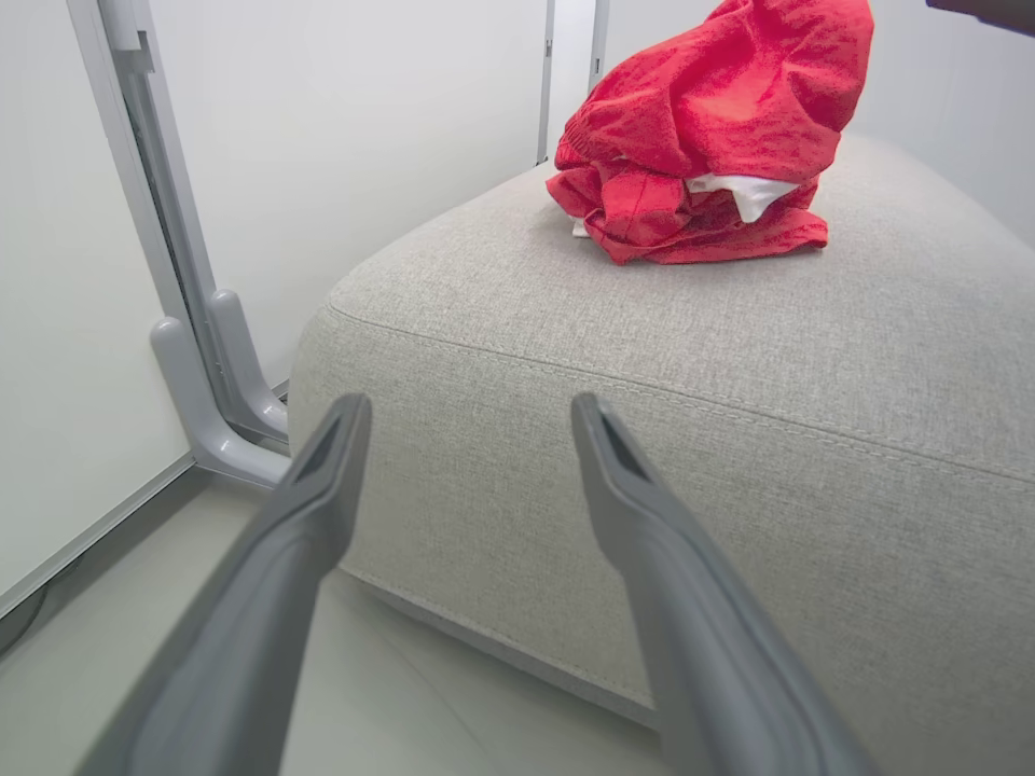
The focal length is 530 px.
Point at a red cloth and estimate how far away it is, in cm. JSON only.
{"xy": [729, 104], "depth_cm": 30.2}
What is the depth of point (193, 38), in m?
0.509
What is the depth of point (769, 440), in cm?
24.7
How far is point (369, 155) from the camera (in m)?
0.805
